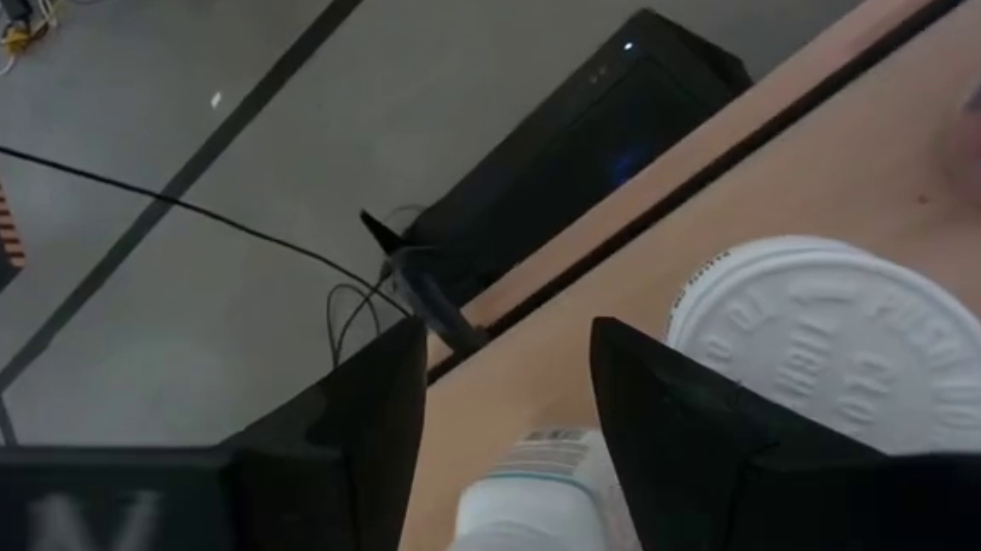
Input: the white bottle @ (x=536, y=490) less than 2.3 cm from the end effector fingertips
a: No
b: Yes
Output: a
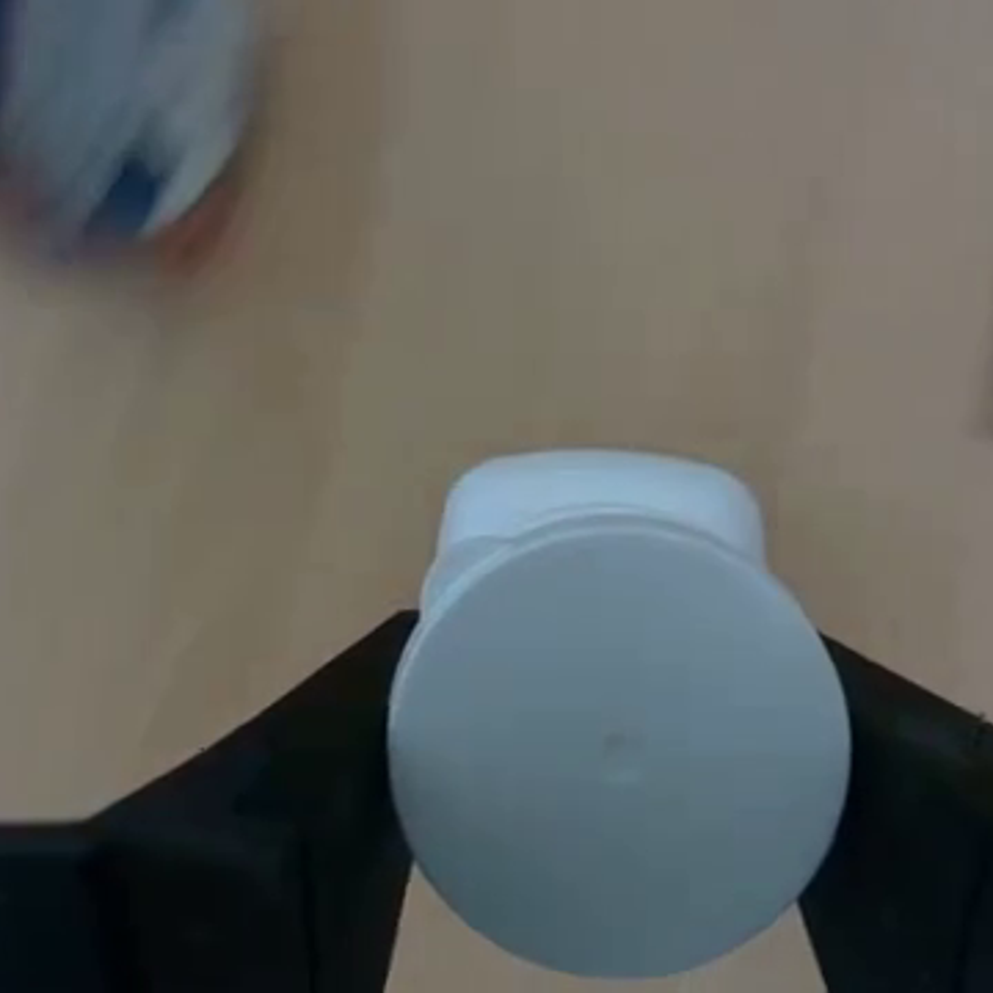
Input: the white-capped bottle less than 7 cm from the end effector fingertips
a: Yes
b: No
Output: a
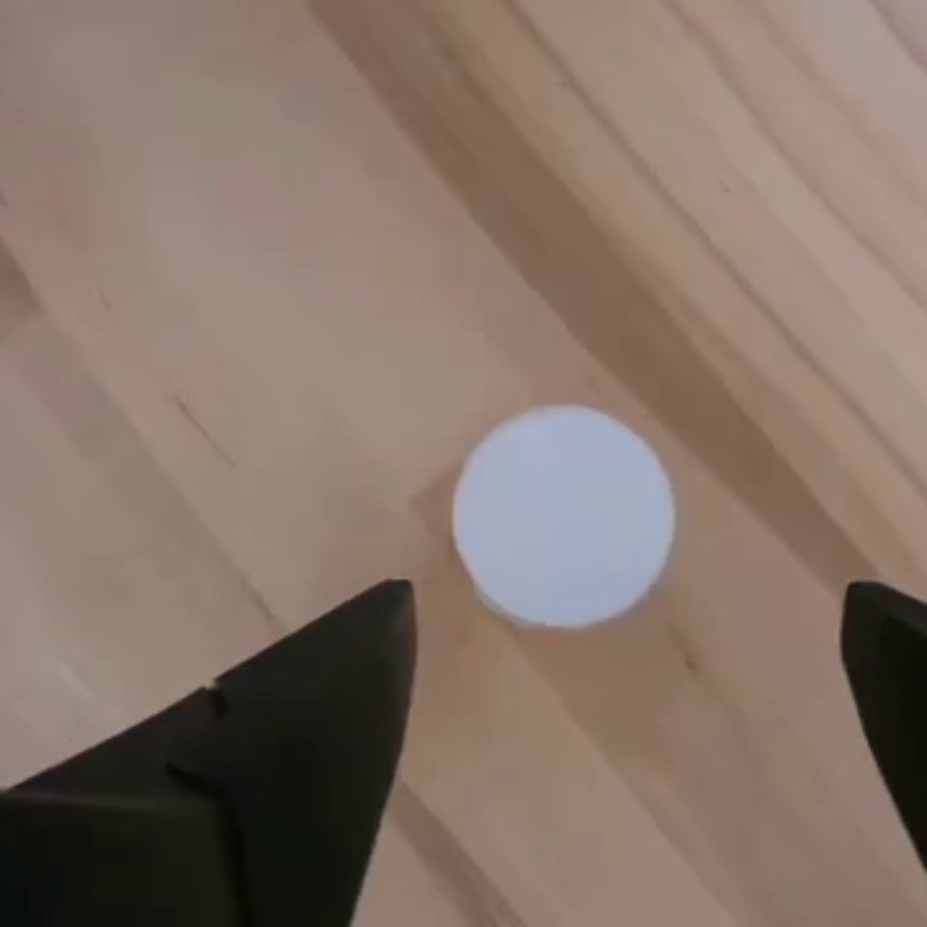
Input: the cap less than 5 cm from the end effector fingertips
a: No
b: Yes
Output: a
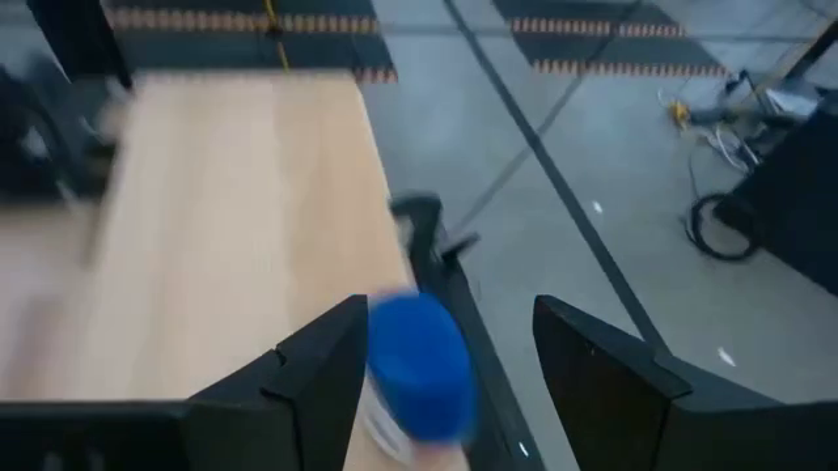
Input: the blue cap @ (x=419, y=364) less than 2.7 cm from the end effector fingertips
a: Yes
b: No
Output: b
